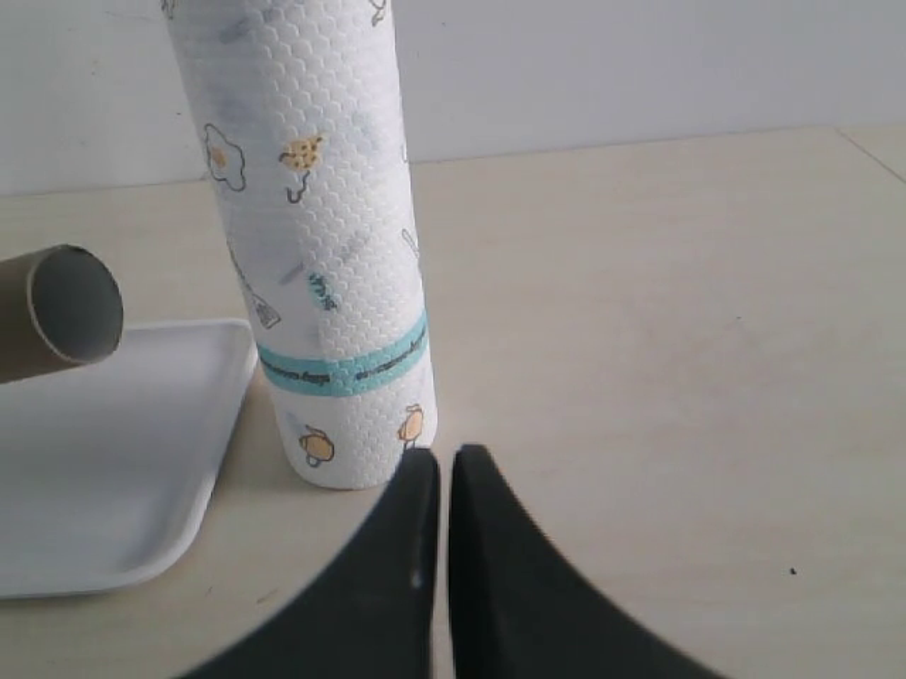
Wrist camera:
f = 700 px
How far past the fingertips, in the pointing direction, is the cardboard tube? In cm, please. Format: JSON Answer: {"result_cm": 15.7}
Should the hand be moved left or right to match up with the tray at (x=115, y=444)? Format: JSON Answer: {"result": "left"}
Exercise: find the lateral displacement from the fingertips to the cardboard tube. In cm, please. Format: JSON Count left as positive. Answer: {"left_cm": 14.9}
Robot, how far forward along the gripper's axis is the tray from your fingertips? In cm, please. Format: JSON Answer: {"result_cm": 23.7}
